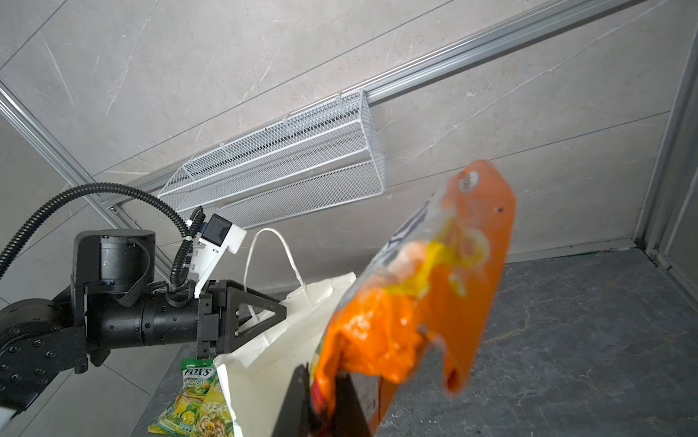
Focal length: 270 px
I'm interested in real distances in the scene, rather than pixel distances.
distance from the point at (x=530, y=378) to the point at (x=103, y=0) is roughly 92.3 cm
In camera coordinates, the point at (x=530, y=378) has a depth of 45.6 cm.
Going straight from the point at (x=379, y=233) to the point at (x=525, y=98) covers 36.0 cm.
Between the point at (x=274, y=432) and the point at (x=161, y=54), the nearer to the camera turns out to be the point at (x=274, y=432).
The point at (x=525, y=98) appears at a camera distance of 46.6 cm.
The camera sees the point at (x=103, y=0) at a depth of 43.3 cm.
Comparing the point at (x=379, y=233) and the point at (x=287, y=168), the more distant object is the point at (x=379, y=233).
